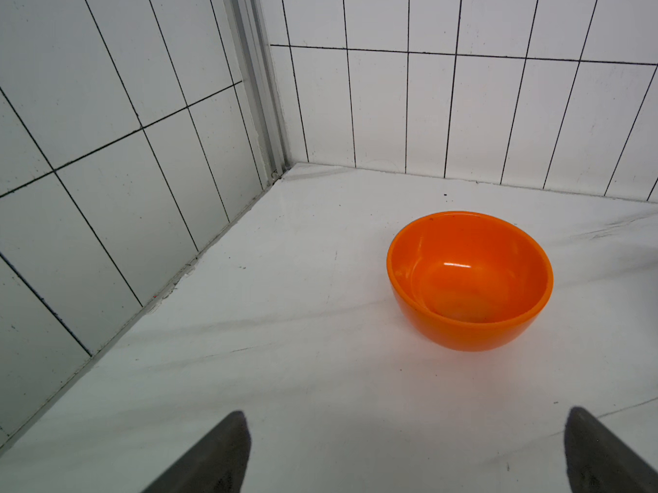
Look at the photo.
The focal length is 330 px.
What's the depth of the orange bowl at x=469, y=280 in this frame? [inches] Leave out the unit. 10.0
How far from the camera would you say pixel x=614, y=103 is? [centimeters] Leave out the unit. 31.7
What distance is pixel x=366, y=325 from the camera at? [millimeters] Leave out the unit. 258
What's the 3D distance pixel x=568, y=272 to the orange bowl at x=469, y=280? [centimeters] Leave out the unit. 10.2
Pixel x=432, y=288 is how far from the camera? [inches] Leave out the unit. 10.1
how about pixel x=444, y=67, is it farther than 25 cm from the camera Yes.
